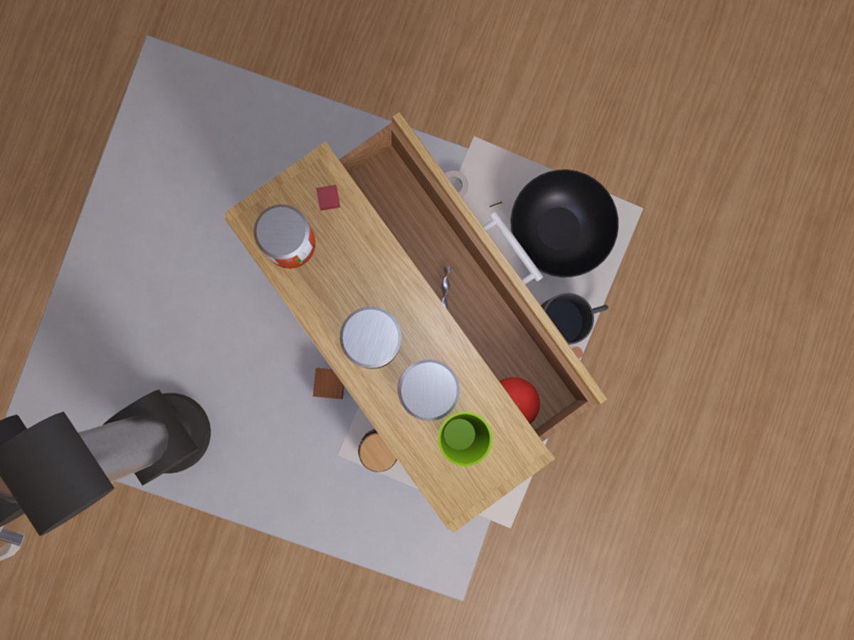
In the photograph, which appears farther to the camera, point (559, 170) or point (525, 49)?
point (525, 49)

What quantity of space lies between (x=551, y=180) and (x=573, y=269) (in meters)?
0.164

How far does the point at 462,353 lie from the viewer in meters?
1.462

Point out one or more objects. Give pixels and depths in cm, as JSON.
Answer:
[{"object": "can", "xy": [370, 337], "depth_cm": 134.9}]

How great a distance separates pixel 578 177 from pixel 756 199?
1160 millimetres

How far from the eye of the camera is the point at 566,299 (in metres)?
2.033

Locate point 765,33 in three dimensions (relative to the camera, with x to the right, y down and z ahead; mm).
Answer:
(906, -767, 3024)

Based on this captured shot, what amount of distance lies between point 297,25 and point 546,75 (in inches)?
26.40

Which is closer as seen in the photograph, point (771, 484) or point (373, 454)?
point (373, 454)

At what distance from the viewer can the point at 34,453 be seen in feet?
4.538

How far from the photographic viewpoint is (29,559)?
2891mm

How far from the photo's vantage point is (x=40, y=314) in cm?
292.4

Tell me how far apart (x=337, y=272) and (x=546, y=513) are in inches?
64.48

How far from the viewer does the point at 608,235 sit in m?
2.019

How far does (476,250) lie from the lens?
153.1 cm

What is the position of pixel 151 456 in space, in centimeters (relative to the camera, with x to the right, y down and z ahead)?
(-42.0, 20.8, 172.1)

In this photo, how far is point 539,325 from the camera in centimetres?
150.6

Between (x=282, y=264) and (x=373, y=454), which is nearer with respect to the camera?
(x=282, y=264)
